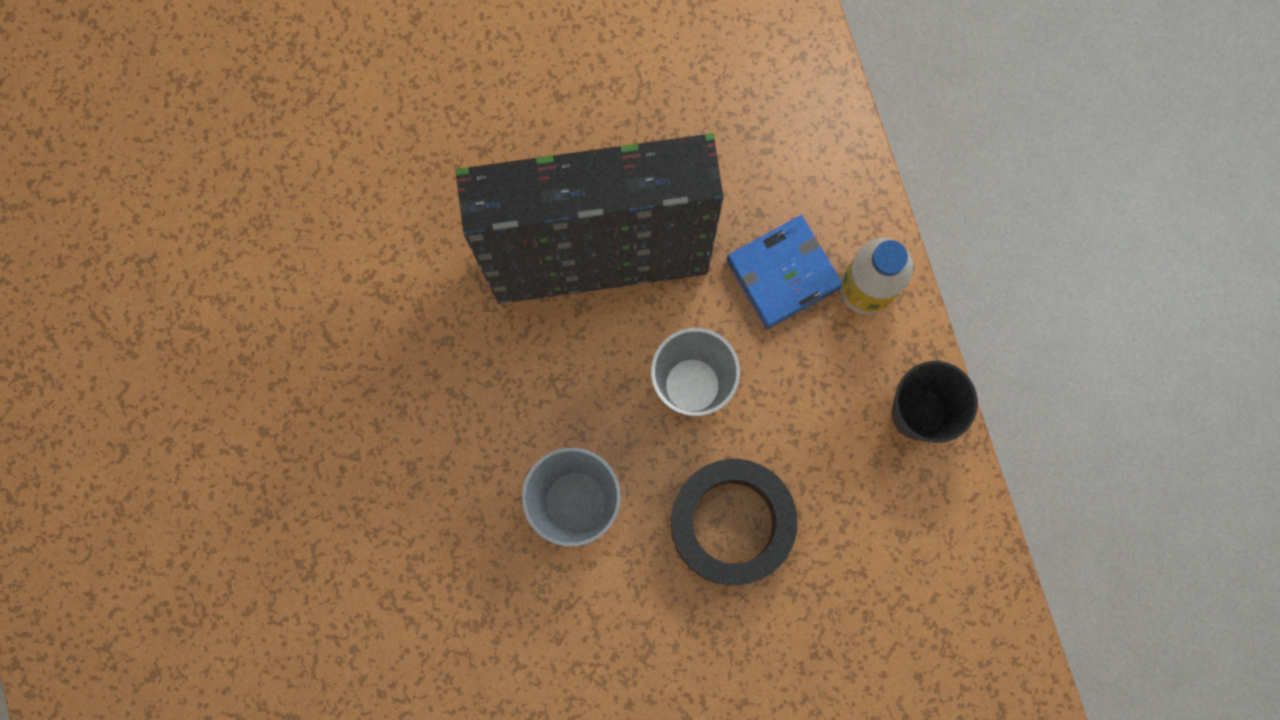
The 3D distance between the cup at pixel (x=571, y=496) and the box at pixel (x=593, y=217) comes to 1.1 feet.
Of the cup at pixel (x=571, y=496) and the box at pixel (x=593, y=217), the one sitting further away is the cup.
The range from the camera to the spot at pixel (x=236, y=651) is 4.6 feet.
The spot at pixel (x=549, y=272) and the spot at pixel (x=549, y=468) are 0.6 feet apart.
The estimated depth of the spot at pixel (x=549, y=468) from the camera is 4.5 feet.
